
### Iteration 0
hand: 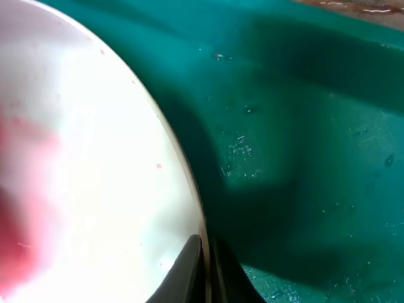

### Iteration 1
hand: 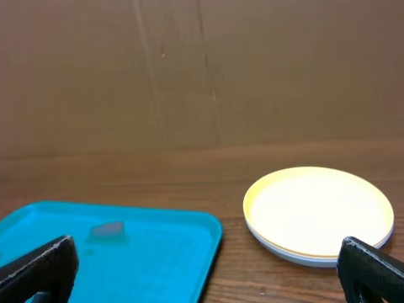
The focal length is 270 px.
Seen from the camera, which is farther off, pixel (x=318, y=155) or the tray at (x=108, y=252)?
pixel (x=318, y=155)
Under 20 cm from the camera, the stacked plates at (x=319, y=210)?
nope
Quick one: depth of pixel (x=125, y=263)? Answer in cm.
approx. 36.4 cm
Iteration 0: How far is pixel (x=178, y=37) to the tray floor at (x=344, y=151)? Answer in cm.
approx. 6.7 cm
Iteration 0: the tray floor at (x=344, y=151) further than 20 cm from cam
nope
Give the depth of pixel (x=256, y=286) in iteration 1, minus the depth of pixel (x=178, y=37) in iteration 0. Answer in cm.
20.6 cm
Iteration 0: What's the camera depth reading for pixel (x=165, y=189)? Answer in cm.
approx. 10.0 cm
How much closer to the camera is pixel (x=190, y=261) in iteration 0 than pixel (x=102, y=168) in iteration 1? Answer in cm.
59.7 cm
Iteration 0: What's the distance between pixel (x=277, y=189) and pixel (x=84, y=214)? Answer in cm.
approx. 8.0 cm
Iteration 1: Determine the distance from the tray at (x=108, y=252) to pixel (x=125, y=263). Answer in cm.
approx. 4.1 cm
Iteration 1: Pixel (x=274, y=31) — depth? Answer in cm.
approx. 52.2 cm
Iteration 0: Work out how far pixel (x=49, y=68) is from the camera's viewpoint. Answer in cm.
approx. 11.2 cm
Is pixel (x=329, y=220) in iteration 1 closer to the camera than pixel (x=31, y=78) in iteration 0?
nope
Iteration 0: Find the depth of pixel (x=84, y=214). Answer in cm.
approx. 11.6 cm
